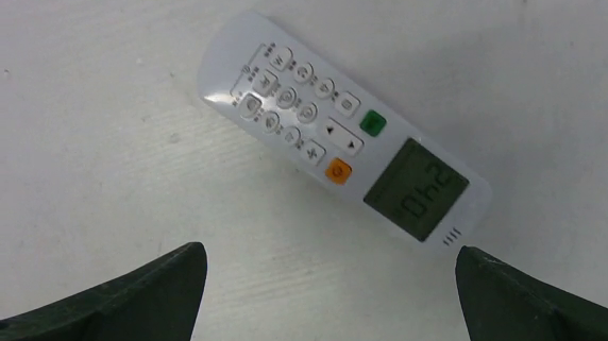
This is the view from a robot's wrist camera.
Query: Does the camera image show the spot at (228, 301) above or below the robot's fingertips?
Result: Below
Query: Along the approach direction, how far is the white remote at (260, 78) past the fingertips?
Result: Approx. 75 mm
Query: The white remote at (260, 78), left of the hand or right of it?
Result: Left
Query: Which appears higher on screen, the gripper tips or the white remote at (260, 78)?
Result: The white remote at (260, 78)
